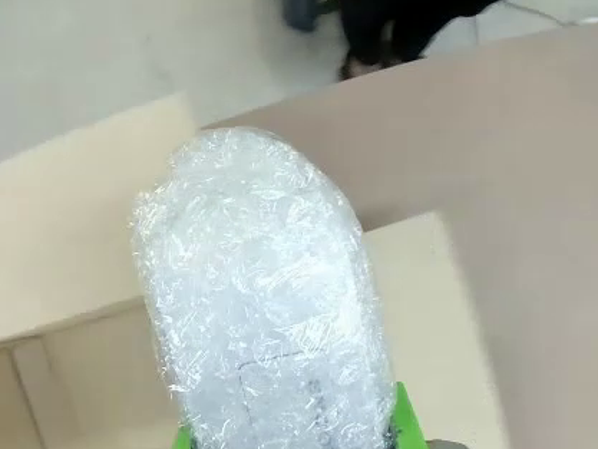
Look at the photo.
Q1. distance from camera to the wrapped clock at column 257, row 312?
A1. Approx. 11.4 cm.

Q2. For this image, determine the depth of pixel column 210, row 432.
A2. Approx. 11.7 cm.

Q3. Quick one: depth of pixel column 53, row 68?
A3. Approx. 131.1 cm.

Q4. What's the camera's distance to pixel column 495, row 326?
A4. Approx. 41.8 cm.

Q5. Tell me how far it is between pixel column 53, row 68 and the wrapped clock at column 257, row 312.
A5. Approx. 145.2 cm.

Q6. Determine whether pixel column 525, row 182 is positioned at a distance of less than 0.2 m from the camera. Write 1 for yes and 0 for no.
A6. 0

